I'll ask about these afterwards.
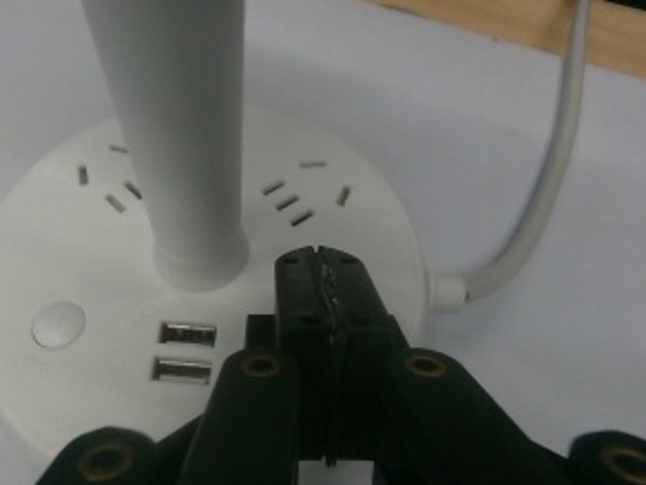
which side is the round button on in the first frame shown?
left
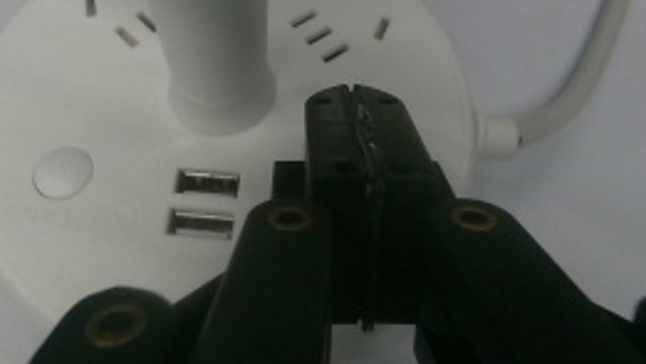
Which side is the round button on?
left
